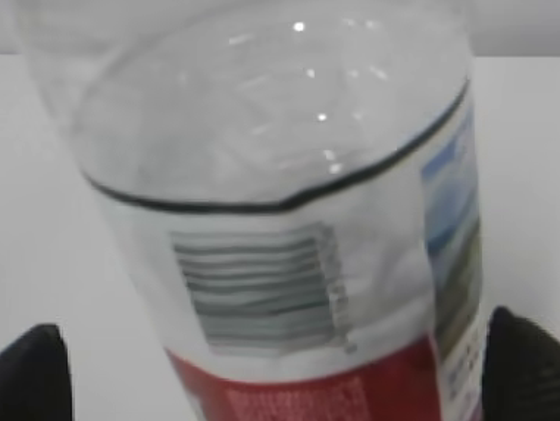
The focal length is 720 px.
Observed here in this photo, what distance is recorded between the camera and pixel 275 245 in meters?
0.097

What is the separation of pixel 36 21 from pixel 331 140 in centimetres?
24.1

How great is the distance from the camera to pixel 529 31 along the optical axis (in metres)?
0.348

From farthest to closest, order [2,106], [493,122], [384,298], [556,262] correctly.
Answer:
[2,106]
[493,122]
[556,262]
[384,298]

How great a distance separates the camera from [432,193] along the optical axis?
27.7 centimetres

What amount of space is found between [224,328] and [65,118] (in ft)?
1.027

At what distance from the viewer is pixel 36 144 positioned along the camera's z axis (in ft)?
1.246

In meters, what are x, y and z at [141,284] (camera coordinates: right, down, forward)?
(-0.052, 0.028, 0.270)

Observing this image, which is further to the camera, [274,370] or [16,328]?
[16,328]

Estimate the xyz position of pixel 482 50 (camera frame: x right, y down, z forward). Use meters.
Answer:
(0.102, -0.080, 0.364)

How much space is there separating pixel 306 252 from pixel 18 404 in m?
0.043

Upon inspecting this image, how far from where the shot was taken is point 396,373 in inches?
4.63

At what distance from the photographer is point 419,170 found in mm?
291

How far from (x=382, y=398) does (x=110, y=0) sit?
36.6 centimetres

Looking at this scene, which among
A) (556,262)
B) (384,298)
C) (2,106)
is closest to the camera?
(384,298)

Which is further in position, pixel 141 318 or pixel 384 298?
pixel 141 318

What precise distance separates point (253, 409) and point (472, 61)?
0.904 ft

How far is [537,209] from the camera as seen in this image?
262mm

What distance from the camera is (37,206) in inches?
13.10

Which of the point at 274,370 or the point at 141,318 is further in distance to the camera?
the point at 141,318

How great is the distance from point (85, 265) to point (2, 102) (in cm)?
18.3

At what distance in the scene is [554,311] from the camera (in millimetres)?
224

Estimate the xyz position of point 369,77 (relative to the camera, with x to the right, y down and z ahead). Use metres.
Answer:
(0.045, -0.067, 0.362)
